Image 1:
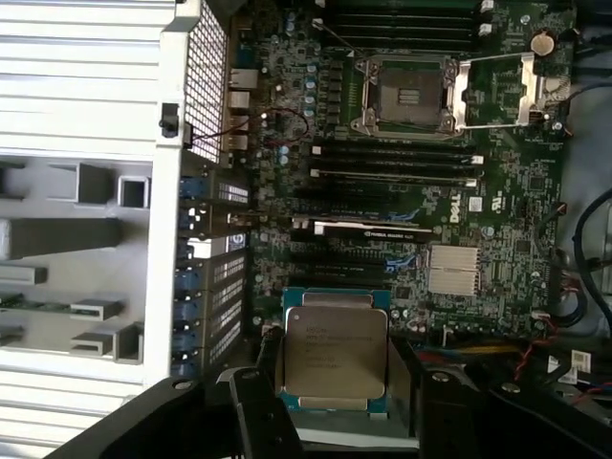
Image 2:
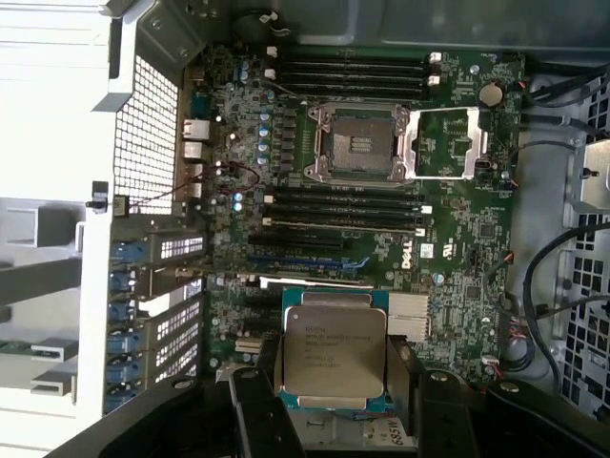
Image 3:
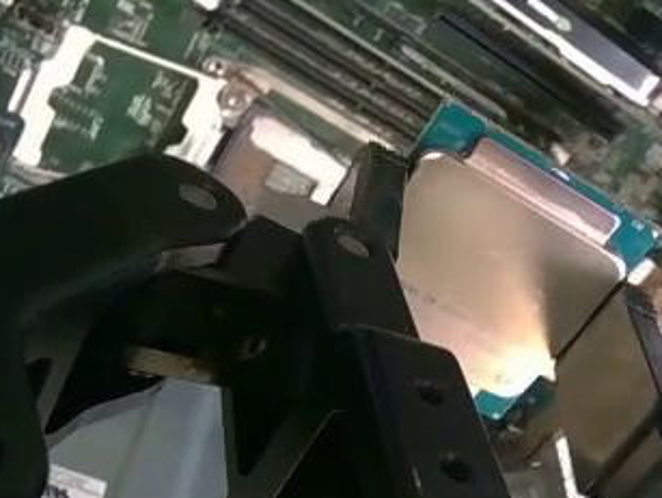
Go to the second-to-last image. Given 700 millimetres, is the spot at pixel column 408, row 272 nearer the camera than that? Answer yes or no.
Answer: Yes
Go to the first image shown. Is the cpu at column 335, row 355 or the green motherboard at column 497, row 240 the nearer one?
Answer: The cpu is nearer.
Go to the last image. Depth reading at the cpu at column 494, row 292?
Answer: About 143 millimetres.
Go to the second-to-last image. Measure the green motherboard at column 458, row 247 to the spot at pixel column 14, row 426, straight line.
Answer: The distance is about 520 millimetres.
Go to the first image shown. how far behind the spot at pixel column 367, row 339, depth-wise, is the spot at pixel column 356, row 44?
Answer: The gap is 192 millimetres.
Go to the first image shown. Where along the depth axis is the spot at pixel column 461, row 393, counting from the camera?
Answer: Roughly 98 millimetres from the viewpoint.
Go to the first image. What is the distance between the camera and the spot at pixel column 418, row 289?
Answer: Roughly 356 millimetres.
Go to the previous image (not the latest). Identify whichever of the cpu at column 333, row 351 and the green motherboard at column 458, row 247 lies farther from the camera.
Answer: The green motherboard is more distant.
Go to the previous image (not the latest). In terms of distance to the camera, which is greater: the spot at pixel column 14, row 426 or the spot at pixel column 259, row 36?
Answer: The spot at pixel column 14, row 426, I'd say.
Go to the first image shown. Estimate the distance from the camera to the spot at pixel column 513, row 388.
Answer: The spot at pixel column 513, row 388 sits about 104 millimetres away.
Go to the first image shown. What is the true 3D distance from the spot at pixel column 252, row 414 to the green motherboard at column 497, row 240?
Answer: My estimate is 326 millimetres.
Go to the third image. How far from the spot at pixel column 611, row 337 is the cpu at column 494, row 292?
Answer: I get 21 millimetres.
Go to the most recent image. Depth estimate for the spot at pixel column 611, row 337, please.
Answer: The depth is 135 millimetres.
